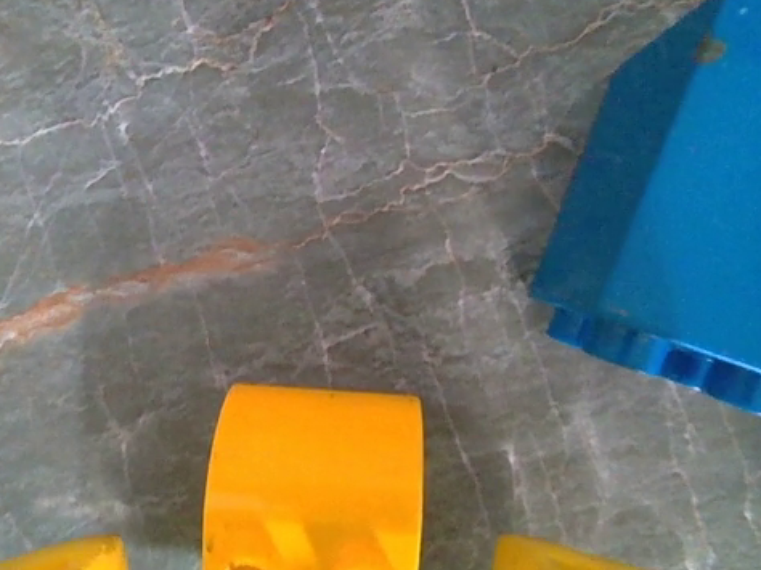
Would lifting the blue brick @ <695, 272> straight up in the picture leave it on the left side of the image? No
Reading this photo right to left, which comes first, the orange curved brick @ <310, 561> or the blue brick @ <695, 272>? The blue brick
